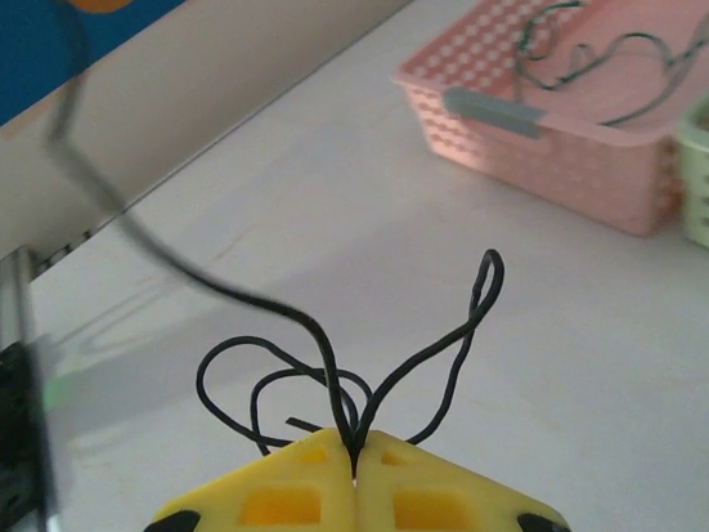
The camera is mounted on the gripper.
From the lens, the surface at (463, 36) is about 40.3 centimetres away.
The actual distance between the surface at (463, 36) and the surface at (395, 420) is close to 30.0 centimetres.
The depth offset of the surface at (223, 330) relative to the surface at (391, 432) is 11.1 centimetres.
The camera sees the surface at (382, 8) at a depth of 76.8 centimetres.
